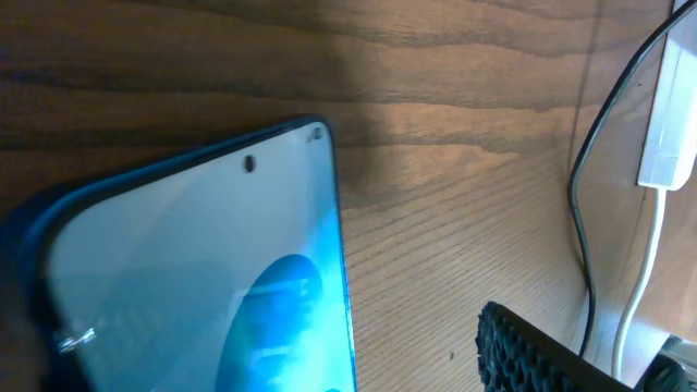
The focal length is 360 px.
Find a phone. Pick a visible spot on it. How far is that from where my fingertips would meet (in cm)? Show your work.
Where the fingertips would meet: pixel (347, 321), depth ~ 9.5 cm
Phone: pixel (178, 257), depth ~ 7.4 cm
Ahead = object depth - fingertip depth = 7.4 - 9.5 = -2.1 cm
Right of the fingertips ~ -3.5 cm
Down from the fingertips ~ -2.1 cm
Distance = sqrt(ahead**2 + right**2 + down**2) = sqrt((-2.1)**2 + (-3.5)**2 + (-2.1)**2) = 4.6 cm
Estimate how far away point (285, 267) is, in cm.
9.5
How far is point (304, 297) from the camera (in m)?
0.101
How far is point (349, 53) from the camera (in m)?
0.105
